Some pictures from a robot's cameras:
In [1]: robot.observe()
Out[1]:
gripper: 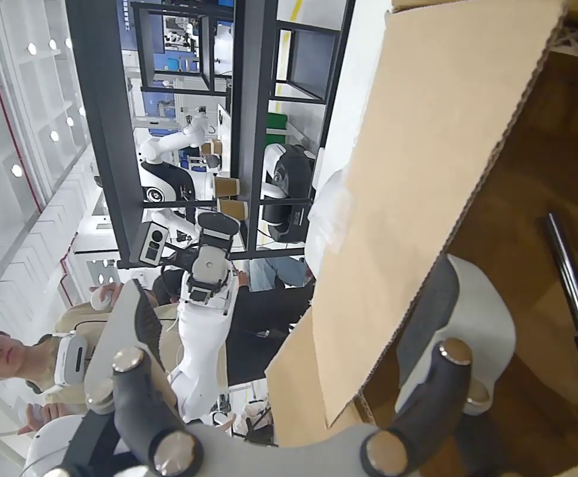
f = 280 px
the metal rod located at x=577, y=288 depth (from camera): 18.4 centimeters.
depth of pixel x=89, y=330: 91.6 centimeters.
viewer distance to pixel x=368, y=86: 43.1 centimeters.
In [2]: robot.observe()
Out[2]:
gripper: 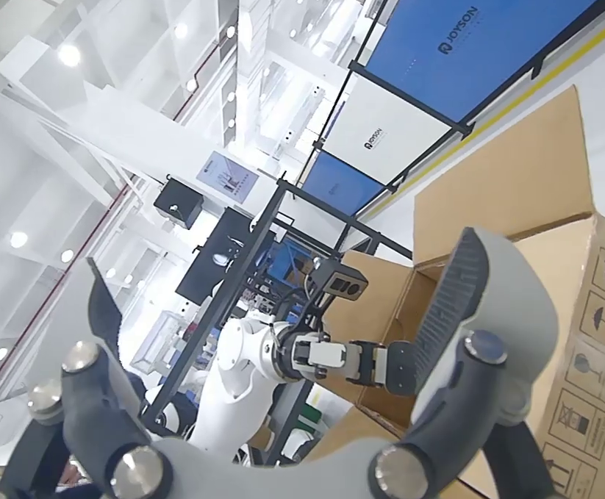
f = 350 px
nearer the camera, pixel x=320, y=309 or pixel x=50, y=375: Pixel x=50, y=375.
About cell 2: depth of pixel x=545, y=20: 199.3 centimeters.
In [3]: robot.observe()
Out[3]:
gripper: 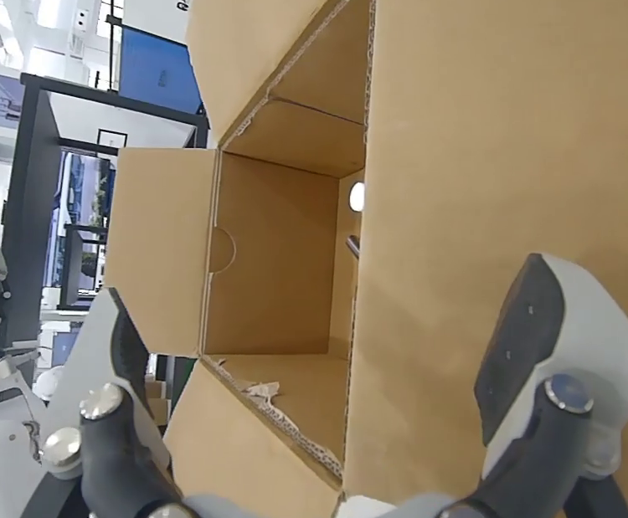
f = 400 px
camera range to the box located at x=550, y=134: 12.9 centimeters.
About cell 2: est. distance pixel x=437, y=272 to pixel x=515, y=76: 259.8 centimeters.
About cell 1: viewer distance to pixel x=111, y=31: 66.7 centimeters.
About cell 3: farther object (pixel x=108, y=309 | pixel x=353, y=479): Pixel x=353, y=479.
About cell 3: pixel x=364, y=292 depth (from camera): 16.6 centimeters.
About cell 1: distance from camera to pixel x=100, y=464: 6.9 centimeters.
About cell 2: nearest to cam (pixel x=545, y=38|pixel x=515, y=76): Pixel x=545, y=38.
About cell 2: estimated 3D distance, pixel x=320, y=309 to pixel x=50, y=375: 40.6 centimeters.
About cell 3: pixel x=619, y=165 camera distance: 11.7 centimeters.
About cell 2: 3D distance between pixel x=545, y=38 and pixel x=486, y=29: 36.0 centimeters.
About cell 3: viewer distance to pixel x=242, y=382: 31.8 centimeters.
